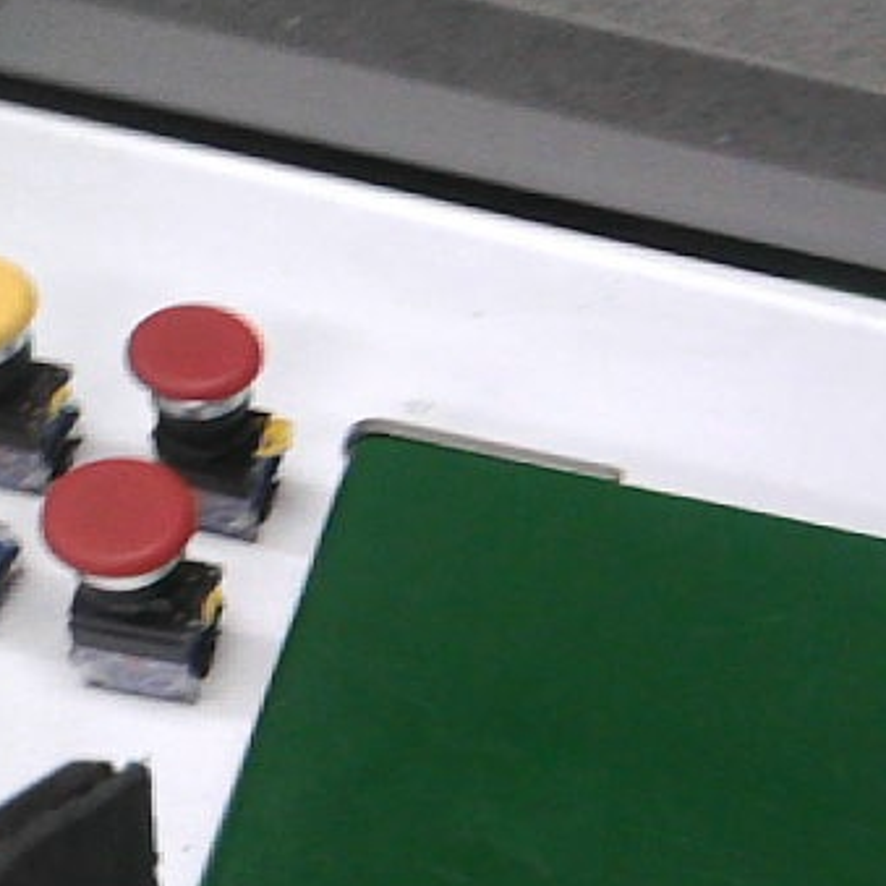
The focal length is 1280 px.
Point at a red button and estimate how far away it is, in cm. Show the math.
Location: (189, 351)
Endpoints: (129, 352), (260, 352)
Size in pixels = 260 - 129 = 131 px
True size: about 3.6 cm
Depth = focal length * true size / size in pixels = 1280 * 3.6 / 131 = 35.2 cm
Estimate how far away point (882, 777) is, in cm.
32.6
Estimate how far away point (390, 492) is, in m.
0.36
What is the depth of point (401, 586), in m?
0.34
